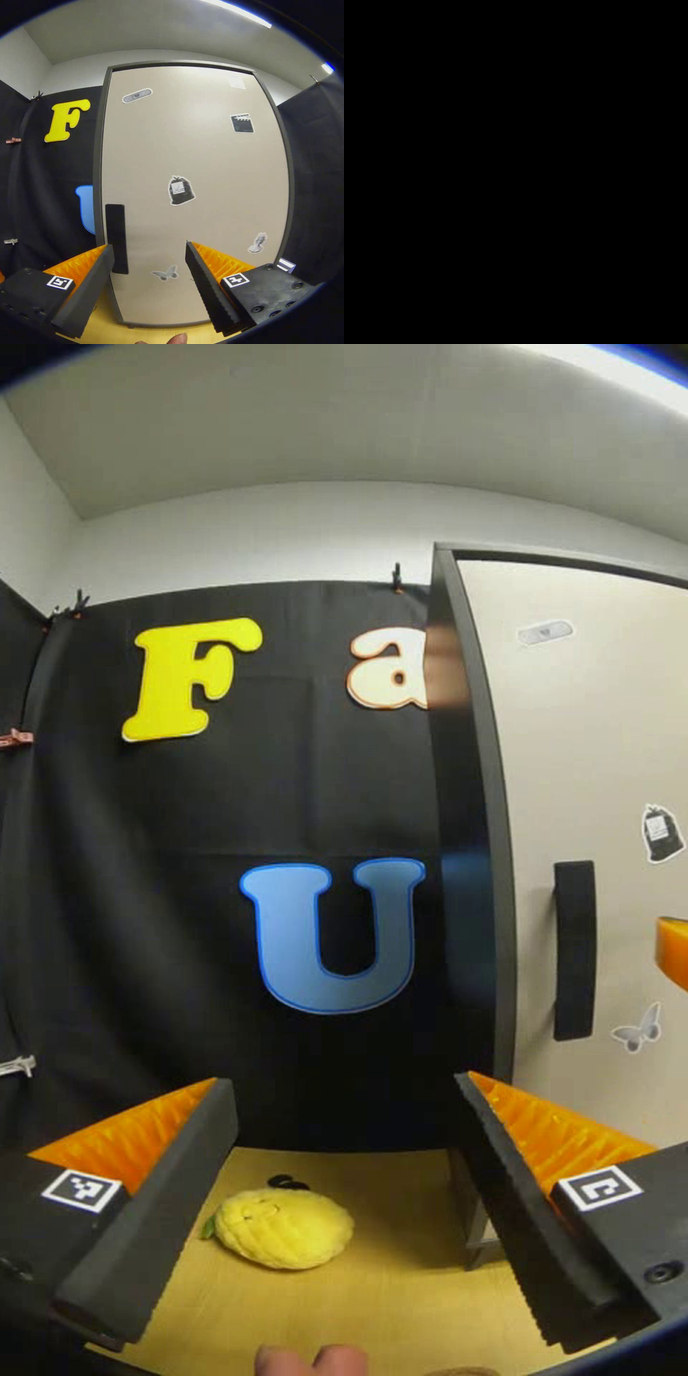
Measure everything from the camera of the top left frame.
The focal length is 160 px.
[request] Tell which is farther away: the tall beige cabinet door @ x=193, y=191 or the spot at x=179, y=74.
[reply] The spot at x=179, y=74
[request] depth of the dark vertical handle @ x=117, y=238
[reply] 0.206 meters
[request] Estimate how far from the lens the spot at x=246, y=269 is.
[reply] 0.079 meters
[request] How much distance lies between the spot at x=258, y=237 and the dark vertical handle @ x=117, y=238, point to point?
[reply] 0.243 meters
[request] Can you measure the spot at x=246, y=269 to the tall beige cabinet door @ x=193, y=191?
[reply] 0.158 meters
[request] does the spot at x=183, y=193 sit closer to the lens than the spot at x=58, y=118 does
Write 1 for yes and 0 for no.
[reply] 1
